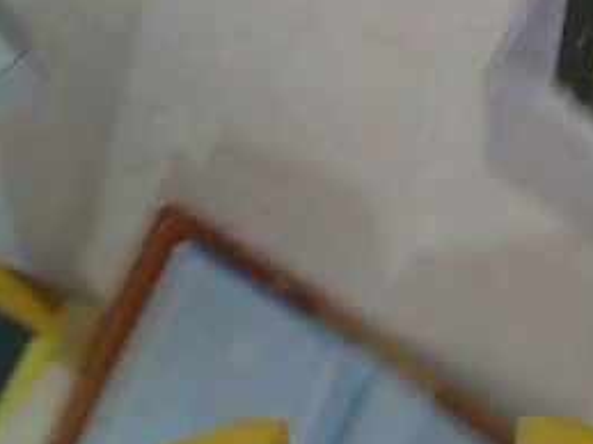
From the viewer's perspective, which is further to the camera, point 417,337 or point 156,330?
point 156,330

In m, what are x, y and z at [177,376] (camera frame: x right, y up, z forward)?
(-0.033, -0.043, 0.265)

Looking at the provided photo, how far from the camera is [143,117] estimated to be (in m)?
0.284

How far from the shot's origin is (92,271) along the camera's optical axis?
291 millimetres

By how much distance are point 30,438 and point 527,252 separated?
0.169 m

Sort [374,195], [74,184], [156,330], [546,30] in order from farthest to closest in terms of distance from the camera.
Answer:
[74,184]
[156,330]
[374,195]
[546,30]

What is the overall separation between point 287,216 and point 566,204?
0.262ft

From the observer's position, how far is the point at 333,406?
9.57 inches

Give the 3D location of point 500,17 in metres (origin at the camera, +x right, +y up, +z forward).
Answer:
(0.055, 0.055, 0.234)

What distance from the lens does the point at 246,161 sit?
267 mm

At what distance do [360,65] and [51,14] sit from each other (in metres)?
0.113

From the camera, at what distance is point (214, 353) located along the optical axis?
10.25 inches

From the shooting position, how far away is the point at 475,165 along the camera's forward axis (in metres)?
0.237

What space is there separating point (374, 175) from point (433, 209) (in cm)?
2.0

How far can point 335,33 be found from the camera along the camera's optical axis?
0.255 meters

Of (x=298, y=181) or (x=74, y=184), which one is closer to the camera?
(x=298, y=181)

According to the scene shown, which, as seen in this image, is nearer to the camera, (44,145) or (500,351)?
(500,351)

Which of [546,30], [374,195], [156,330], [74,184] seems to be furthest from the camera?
[74,184]

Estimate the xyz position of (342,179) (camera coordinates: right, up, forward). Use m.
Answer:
(0.013, 0.012, 0.254)

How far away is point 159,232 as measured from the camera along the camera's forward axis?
275mm

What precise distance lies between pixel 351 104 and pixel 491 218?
52 mm

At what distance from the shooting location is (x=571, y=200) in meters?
0.225

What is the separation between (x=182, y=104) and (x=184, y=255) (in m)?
0.047
